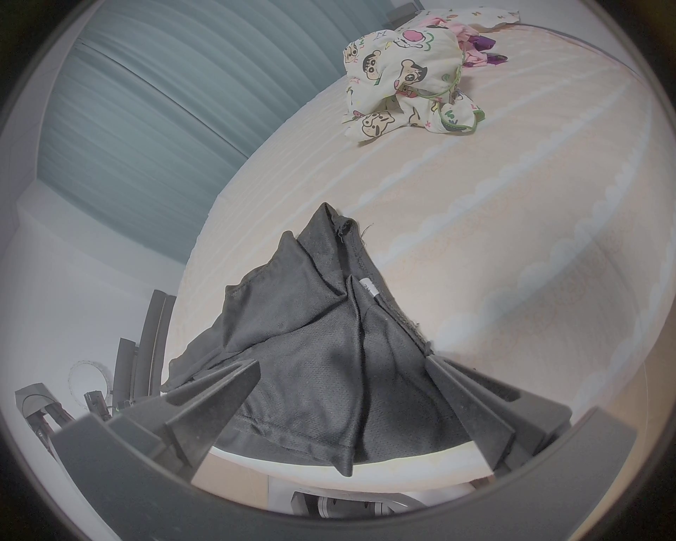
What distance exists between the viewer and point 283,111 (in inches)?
42.04

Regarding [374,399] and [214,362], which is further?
[214,362]

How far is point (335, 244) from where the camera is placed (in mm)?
165

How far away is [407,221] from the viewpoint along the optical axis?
0.482ft

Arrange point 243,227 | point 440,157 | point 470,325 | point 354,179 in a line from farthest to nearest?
1. point 243,227
2. point 354,179
3. point 440,157
4. point 470,325

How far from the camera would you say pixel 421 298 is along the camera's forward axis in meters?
0.116

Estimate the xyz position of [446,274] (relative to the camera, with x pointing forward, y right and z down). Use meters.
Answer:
(0.111, 0.073, 0.002)

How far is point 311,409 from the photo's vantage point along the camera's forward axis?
0.370 ft

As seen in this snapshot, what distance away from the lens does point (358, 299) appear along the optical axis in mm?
133

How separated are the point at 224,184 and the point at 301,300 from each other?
5.888ft

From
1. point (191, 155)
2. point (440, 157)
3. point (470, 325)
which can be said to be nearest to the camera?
point (470, 325)

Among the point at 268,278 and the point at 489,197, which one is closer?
the point at 489,197

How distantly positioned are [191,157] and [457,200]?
6.159ft

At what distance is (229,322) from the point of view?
206 mm

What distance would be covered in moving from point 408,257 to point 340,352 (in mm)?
86

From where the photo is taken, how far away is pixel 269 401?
13.5 centimetres

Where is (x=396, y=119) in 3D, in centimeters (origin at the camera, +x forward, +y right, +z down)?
(19.7, 8.1, -20.6)

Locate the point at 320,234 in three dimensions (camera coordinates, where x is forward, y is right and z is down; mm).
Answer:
(178, -17, -36)

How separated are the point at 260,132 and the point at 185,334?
147.3 cm

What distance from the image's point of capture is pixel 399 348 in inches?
4.07

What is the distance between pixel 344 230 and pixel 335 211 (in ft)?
0.116

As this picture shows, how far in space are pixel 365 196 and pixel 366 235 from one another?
0.175 ft

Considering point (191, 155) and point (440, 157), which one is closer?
point (440, 157)
